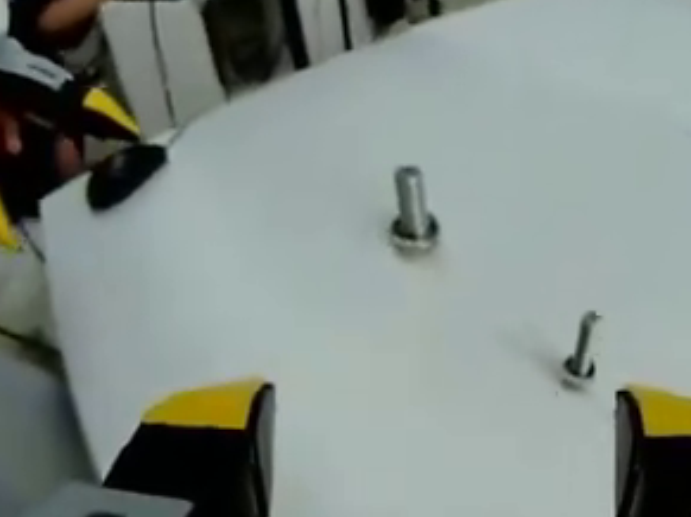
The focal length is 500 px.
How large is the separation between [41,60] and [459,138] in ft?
1.234

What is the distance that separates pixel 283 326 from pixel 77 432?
0.172m

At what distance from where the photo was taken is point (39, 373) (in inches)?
13.46

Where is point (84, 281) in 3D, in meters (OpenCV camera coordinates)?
(-0.234, 0.028, 0.409)

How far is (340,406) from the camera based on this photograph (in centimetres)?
28.6

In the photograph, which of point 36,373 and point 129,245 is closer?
point 36,373

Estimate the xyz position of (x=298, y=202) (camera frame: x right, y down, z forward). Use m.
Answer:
(-0.042, -0.048, 0.436)

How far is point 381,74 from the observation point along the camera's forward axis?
0.604 metres

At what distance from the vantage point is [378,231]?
0.390m

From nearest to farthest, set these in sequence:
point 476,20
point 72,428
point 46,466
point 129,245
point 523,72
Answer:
point 46,466 < point 72,428 < point 129,245 < point 523,72 < point 476,20

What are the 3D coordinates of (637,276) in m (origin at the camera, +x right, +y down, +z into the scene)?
(0.197, 0.018, 0.304)

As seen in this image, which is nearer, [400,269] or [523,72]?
[400,269]

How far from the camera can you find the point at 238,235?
0.418m

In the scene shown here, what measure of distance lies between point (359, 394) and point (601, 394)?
0.453 ft

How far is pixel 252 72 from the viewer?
2.587 meters

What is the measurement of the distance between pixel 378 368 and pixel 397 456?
6.0 centimetres

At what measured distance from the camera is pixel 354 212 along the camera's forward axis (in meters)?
0.413

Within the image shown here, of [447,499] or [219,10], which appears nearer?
[447,499]

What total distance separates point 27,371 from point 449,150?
0.421 meters

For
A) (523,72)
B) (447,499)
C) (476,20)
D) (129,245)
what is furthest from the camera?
(476,20)

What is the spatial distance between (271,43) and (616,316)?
2.745 metres

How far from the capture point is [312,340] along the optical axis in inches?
12.81

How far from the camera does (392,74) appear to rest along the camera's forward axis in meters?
0.599
